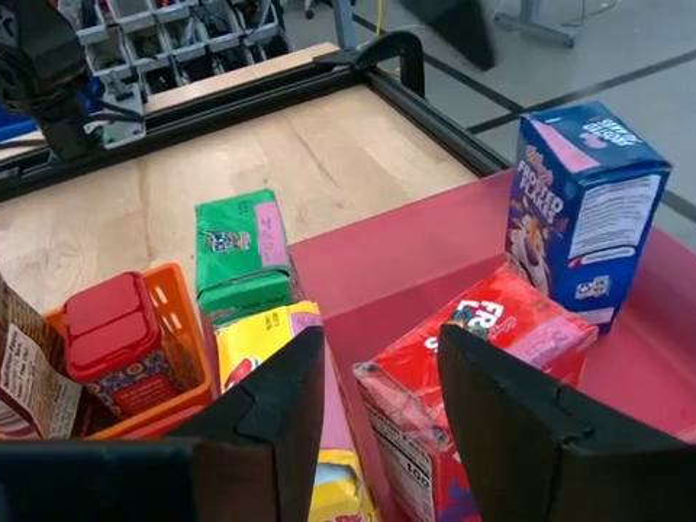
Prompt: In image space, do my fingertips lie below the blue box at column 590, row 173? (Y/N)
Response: Y.

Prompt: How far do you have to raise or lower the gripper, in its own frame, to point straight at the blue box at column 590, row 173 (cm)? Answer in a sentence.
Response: The gripper's vertical error to the blue box at column 590, row 173, expressed in its own frame, is 2.0cm up.

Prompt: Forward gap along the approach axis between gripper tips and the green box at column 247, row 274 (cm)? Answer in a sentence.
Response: Moving straight along its axis, the tool tip reaches the level of the green box at column 247, row 274 after 8.9cm.

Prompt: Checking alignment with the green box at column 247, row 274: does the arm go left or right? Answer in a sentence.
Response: In this image, the green box at column 247, row 274 sits on the gripper's left.

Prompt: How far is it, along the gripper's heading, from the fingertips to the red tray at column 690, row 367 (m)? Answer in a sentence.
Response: The red tray at column 690, row 367 lies ahead of the gripper tips, along the gripper axis, by 0.125m.

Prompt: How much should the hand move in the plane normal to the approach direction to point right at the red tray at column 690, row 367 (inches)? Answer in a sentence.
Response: The sideways and vertical offset from the gripper's axis to the red tray at column 690, row 367 is 7.3in to the right and 3.4in down.

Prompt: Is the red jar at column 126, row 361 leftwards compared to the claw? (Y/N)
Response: Y.

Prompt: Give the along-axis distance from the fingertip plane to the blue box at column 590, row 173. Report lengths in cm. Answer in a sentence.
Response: In the gripper's forward direction, the gap from the tips to the blue box at column 590, row 173 measures 11.6cm.

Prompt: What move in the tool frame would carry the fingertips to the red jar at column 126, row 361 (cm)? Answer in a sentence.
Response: Using the gripper's own axes, the move from the fingertips to the red jar at column 126, row 361 is 11.4cm to the left, 7.1cm down and 10.4cm forward.

